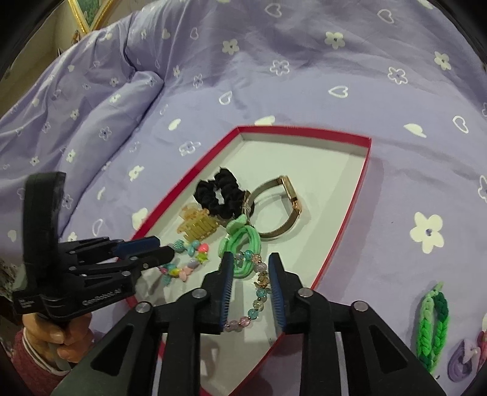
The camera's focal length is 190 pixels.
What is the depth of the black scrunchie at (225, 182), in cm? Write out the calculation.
Real size ≈ 4.7 cm
Opposite edges: (204, 208), (238, 186)
Apparent size = √((238 − 204)² + (208 − 186)²) = 40 px
Distance = focal length × real size ÷ apparent size = 190 × 4.7 ÷ 40 = 22.3 cm
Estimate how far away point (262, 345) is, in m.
0.11
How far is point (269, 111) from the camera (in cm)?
29.9
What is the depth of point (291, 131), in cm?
23.5
